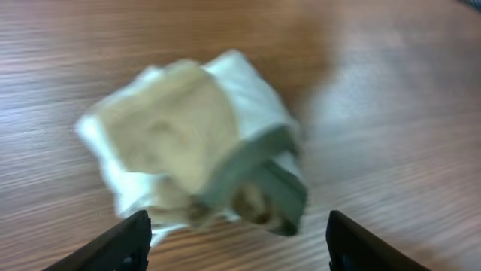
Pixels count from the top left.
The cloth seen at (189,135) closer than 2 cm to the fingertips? Nope.
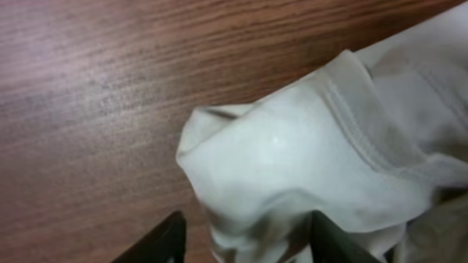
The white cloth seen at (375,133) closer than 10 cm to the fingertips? Yep.
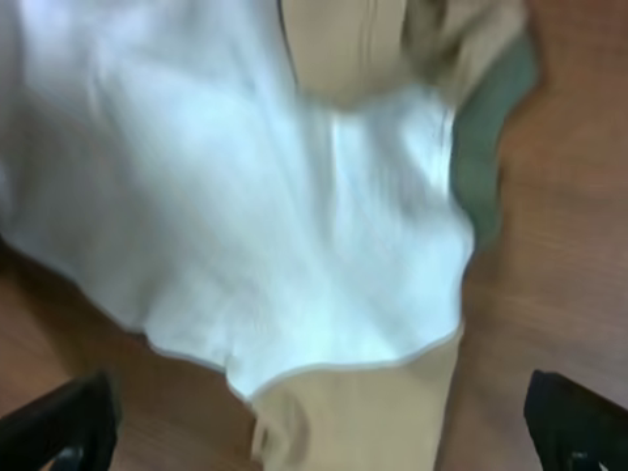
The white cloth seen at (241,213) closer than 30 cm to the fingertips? Yep.
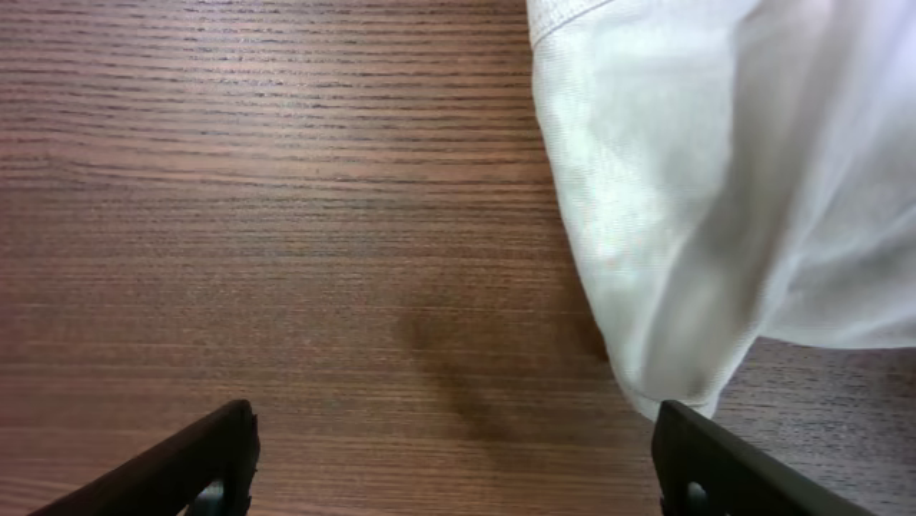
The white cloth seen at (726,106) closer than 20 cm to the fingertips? Yep.
